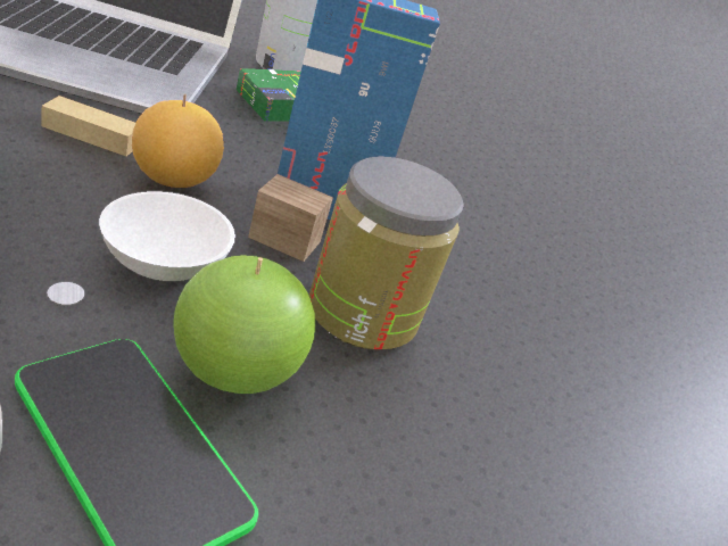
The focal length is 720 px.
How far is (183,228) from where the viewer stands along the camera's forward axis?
538 millimetres

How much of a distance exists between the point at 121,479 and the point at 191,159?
0.283 metres

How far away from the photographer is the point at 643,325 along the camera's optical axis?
62.6cm

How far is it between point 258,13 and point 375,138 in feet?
1.813

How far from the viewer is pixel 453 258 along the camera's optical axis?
24.78 inches

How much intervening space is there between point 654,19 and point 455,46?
3.181 ft

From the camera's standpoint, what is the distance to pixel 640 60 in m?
1.450

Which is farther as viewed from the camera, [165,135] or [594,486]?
[165,135]

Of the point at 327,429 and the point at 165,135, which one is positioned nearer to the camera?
the point at 327,429

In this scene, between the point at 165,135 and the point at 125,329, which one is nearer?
the point at 125,329

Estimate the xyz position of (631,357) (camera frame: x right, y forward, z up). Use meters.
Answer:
(0.216, 0.581, -0.068)

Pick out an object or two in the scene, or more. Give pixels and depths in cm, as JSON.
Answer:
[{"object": "jar", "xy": [385, 251], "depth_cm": 44.6}, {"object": "box", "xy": [355, 88], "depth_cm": 55.6}, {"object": "block", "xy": [89, 124], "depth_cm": 60.9}]

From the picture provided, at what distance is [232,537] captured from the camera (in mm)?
349

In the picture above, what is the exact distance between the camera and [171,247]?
1.721ft

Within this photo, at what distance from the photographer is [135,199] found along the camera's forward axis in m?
0.520

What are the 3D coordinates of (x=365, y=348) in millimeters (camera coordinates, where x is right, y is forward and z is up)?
(1, 499, -53)

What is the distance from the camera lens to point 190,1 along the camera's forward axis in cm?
85.2

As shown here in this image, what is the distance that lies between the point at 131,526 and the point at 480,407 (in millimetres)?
240
